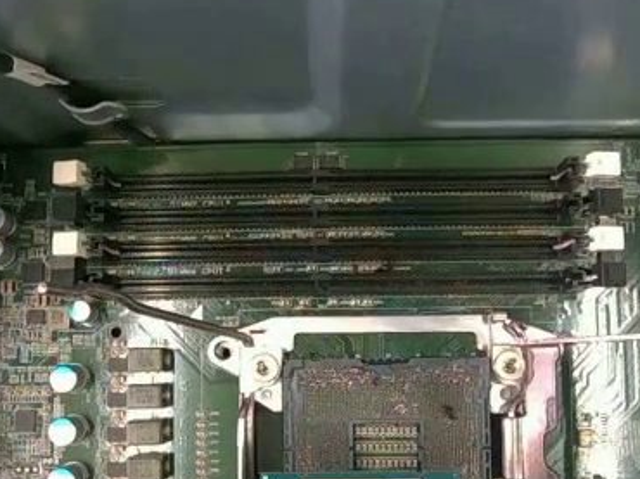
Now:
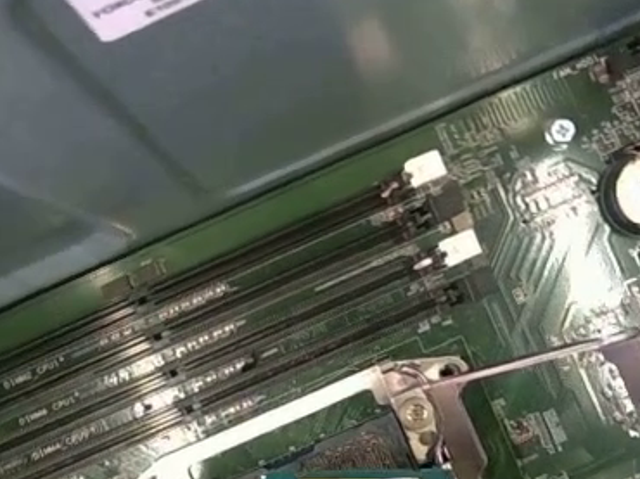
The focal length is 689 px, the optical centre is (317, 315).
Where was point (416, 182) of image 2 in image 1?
[590, 172]
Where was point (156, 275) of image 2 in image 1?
[336, 166]
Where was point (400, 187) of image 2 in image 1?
[573, 174]
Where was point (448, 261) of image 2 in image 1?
[592, 246]
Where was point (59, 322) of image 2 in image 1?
[240, 171]
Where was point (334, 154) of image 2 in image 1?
[525, 129]
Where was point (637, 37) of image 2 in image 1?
out of view
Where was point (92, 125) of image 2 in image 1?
out of view
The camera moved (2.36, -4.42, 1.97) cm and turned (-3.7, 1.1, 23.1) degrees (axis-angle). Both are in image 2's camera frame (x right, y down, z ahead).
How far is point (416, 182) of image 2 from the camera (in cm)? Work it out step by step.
Same point in image 1: (590, 172)
Lens distortion: small
Corrected for the turn = (590, 172) rotated by (3.7, -1.1, -23.1) degrees = (493, 32)
Shift in y = 32 - 182 = -150 px
Pixels from centre = 32 - 315 = -283 px
Depth = (focal length * move down - pixels from centre * move ahead) / shift = (689 * (-4.42) - (-283) * 1.97) / (-150) = (-3045.38 - (-557.51)) / (-150) = -2487.87 / (-150) = 16.6 cm
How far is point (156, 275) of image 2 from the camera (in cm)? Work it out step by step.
Same point in image 1: (336, 166)
Lens distortion: small
Corrected for the turn = (336, 166) rotated by (3.7, -1.1, -23.1) degrees = (253, 127)
Shift in y = 127 - 275 = -148 px
Pixels from centre = 127 - 315 = -188 px
Depth = (focal length * move down - pixels from centre * move ahead) / shift = (689 * (-4.42) - (-188) * 1.97) / (-148) = (-3045.38 - (-370.36)) / (-148) = -2675.02 / (-148) = 18.1 cm
